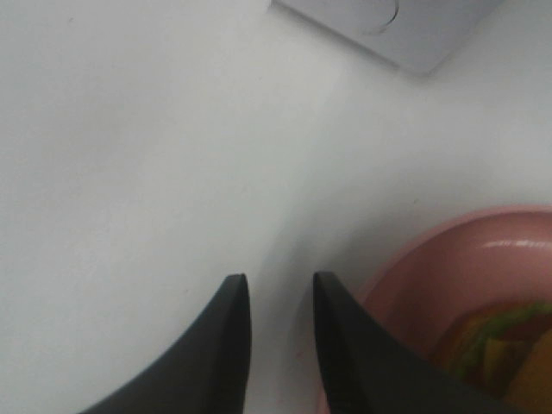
Quick check: how far is point <166, 59> from point <156, 182>? Report lengths in cm. Tell me briefly. Straight line: 6.5 cm.
Give me the depth of point <296, 90>. Report lengths in cm. Answer in a sentence. That's 23.2 cm.
distance from camera to point <13, 104>? Report lengths in cm. Tell me briefly. Maybe 20.8 cm.
Tell me: point <31, 164> or point <413, 78>, which is nearer the camera? Answer in a sentence. Point <31, 164> is closest.
